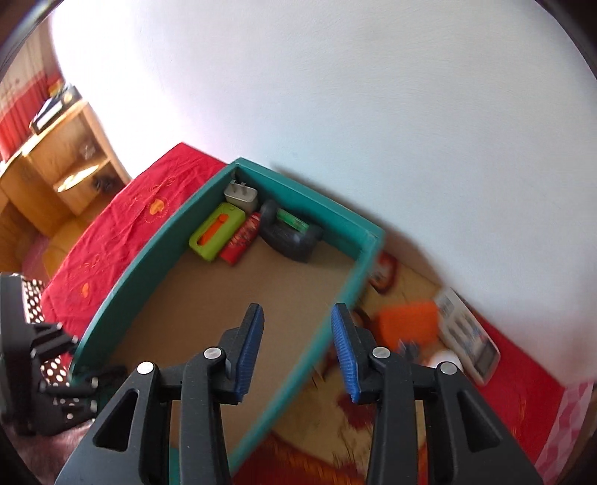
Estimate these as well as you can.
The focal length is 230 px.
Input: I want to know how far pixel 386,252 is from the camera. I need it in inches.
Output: Roughly 10.4 in from the viewpoint.
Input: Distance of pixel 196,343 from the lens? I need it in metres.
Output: I'd say 0.225 m.
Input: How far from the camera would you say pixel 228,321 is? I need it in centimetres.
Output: The camera is 24.0 cm from pixel 228,321.
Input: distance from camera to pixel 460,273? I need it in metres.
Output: Roughly 0.210 m from the viewpoint.
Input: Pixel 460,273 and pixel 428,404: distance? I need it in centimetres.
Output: The distance is about 20.4 cm.
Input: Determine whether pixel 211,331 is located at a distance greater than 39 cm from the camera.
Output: no
